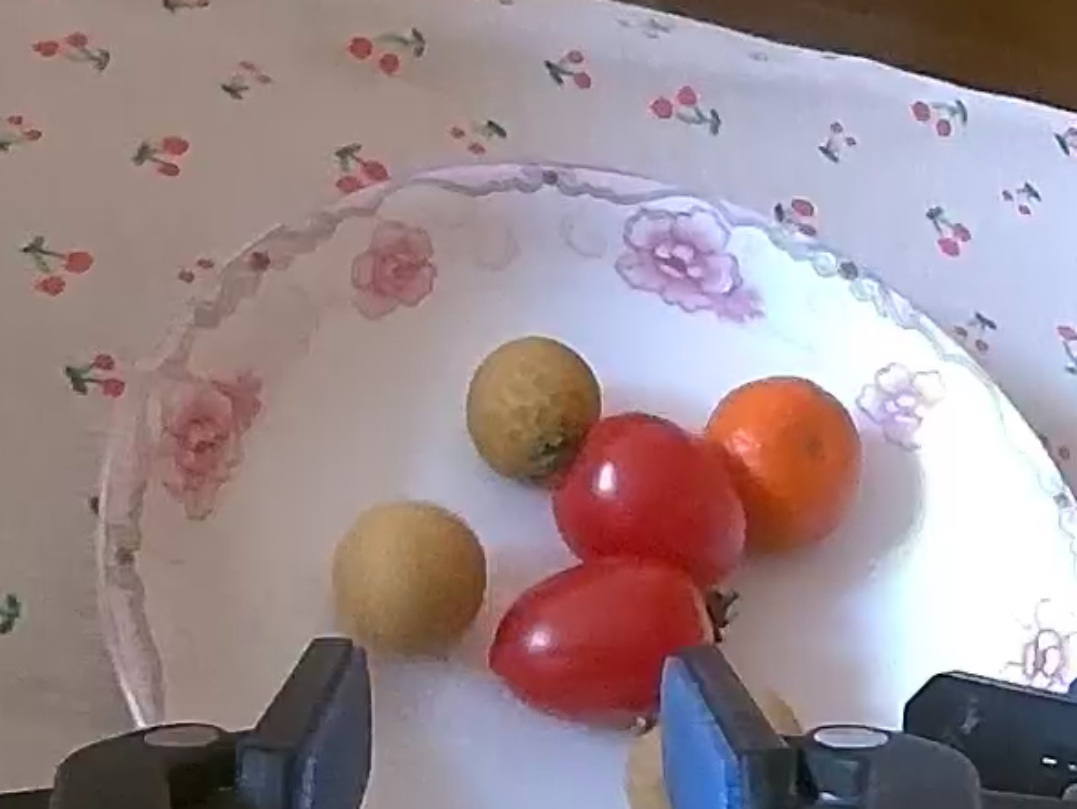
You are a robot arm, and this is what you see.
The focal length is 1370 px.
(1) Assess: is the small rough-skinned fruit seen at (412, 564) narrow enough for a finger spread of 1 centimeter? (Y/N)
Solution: N
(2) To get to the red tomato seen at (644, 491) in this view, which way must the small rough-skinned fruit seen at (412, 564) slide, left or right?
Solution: right
